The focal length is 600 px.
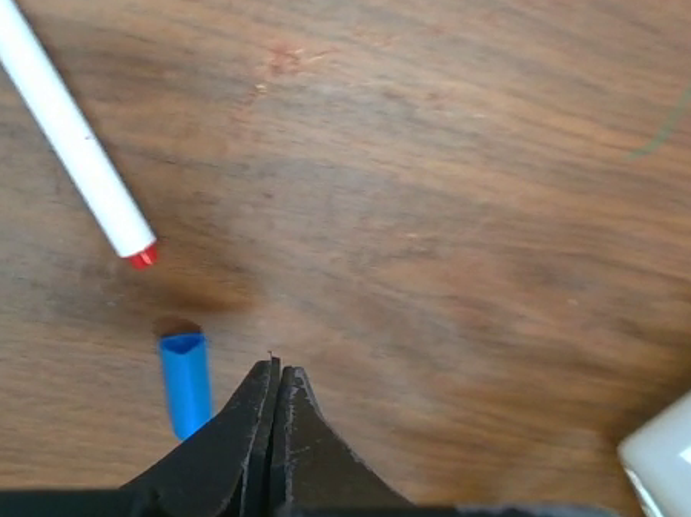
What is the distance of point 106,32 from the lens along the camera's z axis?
0.139 meters

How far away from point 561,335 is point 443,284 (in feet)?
0.169

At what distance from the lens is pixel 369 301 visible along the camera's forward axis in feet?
0.598

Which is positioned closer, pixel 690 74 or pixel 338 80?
pixel 338 80

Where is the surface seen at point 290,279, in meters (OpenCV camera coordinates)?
(-0.016, 0.006, 0.173)

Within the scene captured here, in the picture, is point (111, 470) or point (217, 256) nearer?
point (111, 470)

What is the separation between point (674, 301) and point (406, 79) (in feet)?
0.430

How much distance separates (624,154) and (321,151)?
0.097 meters

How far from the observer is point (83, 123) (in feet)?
0.453

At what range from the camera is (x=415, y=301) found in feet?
0.613

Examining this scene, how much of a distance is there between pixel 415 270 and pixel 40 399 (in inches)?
4.52

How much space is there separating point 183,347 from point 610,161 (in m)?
0.141

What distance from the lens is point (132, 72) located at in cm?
14.3

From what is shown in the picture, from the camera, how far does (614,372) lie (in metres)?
0.221

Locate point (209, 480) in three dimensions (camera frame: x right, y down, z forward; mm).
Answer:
(-18, 29, 77)

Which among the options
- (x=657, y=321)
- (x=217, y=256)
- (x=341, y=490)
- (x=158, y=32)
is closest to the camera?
(x=341, y=490)

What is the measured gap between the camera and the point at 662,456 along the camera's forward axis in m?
0.205

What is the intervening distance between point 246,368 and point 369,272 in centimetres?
4.7

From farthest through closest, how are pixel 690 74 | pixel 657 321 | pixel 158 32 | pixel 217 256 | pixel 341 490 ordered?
pixel 657 321, pixel 690 74, pixel 217 256, pixel 158 32, pixel 341 490

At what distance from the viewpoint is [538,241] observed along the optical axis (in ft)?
0.632

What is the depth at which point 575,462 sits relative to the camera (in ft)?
0.756

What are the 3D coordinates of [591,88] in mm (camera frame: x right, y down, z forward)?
(72, -50, 181)

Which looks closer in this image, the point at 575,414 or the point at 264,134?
the point at 264,134
